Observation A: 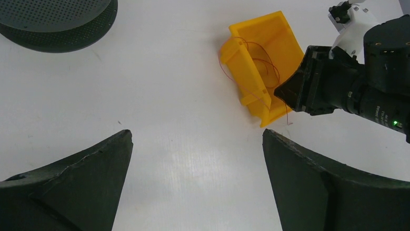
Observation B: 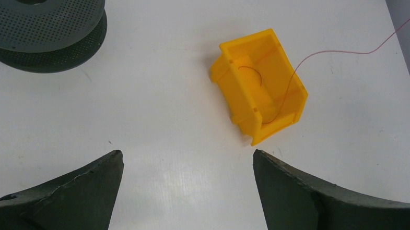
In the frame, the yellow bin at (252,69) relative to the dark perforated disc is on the right.
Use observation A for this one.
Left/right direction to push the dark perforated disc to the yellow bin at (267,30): right.
